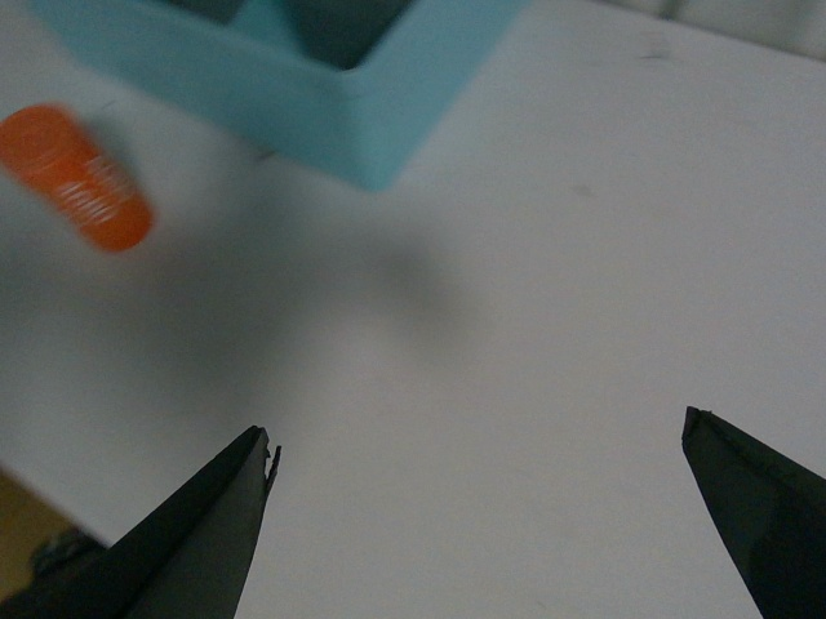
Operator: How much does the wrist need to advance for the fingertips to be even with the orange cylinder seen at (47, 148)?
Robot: Roughly 0.221m.
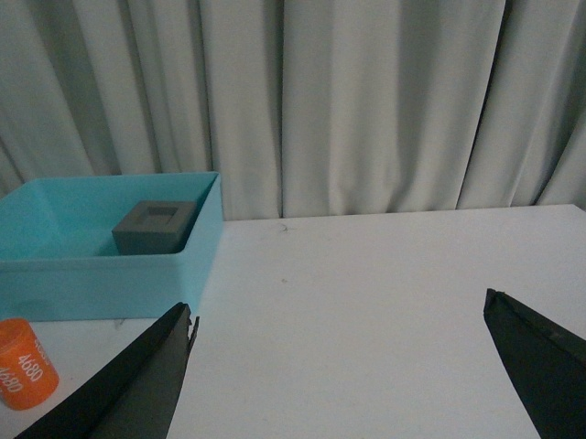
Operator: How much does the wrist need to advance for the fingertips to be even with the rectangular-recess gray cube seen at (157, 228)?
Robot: Roughly 0.346m.
